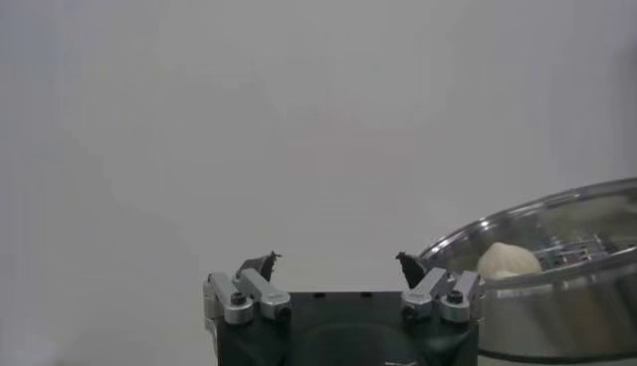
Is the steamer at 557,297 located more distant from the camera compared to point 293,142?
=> no
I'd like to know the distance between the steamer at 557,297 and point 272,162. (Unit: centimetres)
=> 54.7cm
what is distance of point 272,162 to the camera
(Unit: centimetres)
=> 69.6cm
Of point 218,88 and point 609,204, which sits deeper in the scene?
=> point 218,88
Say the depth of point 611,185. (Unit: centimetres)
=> 41.2cm
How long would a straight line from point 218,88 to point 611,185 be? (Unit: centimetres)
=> 67.6cm
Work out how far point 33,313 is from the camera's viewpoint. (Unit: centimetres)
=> 61.6cm
